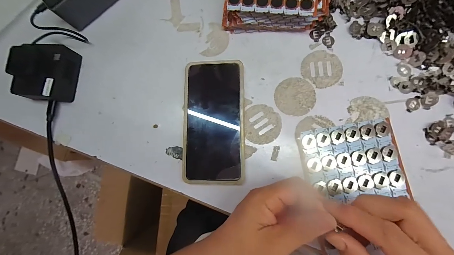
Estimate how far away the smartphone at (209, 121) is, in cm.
27.2
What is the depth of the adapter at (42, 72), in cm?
29.0
